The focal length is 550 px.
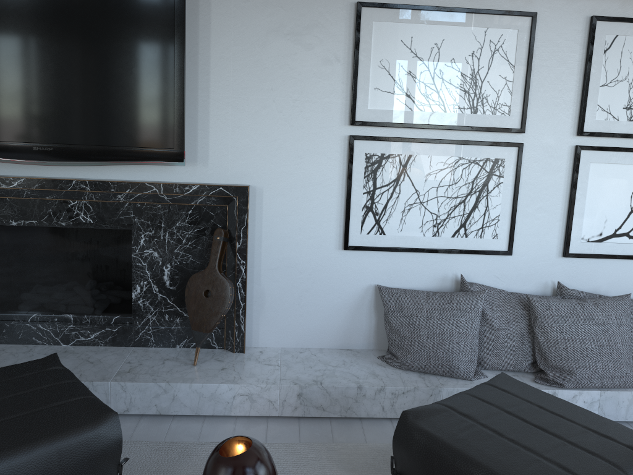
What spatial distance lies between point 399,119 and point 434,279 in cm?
76

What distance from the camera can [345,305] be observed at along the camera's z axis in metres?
2.57

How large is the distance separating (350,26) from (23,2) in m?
1.33

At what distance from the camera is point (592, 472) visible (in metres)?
1.35

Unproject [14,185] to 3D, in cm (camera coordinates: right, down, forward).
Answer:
(-128, -13, 233)

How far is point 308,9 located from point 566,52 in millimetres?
1162

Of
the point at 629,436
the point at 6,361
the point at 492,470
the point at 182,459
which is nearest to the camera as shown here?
the point at 492,470

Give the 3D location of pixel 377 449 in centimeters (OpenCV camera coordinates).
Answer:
(23, 88, 205)

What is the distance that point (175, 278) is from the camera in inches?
97.4

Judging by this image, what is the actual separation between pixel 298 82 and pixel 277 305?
1018 mm

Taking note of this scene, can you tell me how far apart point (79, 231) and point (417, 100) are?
1621 mm

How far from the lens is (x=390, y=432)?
7.16ft

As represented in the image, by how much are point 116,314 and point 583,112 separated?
2.32 m

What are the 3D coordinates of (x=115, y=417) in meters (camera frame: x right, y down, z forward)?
(-0.56, 0.57, 1.53)

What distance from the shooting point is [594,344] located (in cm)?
231

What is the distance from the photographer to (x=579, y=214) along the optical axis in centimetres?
254

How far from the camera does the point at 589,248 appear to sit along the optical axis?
2573 mm

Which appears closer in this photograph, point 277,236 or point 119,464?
point 119,464

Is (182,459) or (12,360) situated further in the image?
(12,360)

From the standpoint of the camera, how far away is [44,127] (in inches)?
89.0

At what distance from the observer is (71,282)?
2.50 metres

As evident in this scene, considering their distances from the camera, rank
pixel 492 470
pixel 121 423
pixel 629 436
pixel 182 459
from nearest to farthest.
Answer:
pixel 492 470, pixel 629 436, pixel 182 459, pixel 121 423
